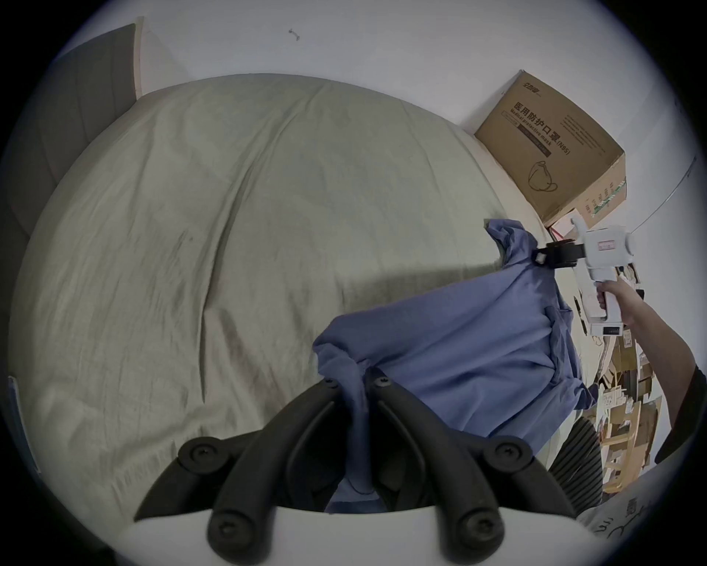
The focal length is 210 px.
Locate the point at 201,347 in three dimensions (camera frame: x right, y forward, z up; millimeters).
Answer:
(-112, 123, -46)

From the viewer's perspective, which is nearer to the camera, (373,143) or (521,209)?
(373,143)

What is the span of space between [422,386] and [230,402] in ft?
0.480

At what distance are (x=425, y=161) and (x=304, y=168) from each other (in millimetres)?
250

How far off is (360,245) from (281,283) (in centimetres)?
8.5

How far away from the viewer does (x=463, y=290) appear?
0.601 feet

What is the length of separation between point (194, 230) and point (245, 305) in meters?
0.094

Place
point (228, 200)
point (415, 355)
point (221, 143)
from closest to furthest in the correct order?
1. point (415, 355)
2. point (228, 200)
3. point (221, 143)

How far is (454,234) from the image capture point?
26.7 cm

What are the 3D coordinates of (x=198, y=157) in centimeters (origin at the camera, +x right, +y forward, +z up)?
(-20.4, 19.1, 16.6)

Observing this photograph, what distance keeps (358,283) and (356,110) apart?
1.489ft

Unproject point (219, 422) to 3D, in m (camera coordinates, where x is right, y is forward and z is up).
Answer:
(-0.094, 0.105, -0.097)

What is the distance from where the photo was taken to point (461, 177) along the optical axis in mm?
377

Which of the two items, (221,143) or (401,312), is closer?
(401,312)

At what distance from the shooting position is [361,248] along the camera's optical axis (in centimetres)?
20.2

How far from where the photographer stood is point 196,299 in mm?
135

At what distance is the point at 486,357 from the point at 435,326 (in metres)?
0.074

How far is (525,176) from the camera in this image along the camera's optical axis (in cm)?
59.2

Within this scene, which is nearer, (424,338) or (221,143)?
(424,338)

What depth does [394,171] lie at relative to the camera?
287mm

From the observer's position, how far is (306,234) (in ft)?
0.623

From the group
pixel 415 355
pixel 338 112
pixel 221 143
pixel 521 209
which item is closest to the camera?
pixel 415 355

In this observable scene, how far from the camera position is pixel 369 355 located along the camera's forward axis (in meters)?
0.139
